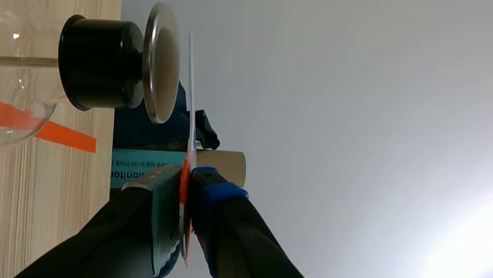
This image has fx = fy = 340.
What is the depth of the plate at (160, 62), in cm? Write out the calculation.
Real span ≈ 4.7 cm
Opposite edges: (160, 3), (160, 123)
Span in pixels = 123 - 3 = 120 px
Distance = focal length × real span / span in pixels = 340 × 4.7 / 120 = 13.3 cm
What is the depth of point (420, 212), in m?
1.249
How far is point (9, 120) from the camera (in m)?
0.275
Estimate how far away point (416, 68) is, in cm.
93.0
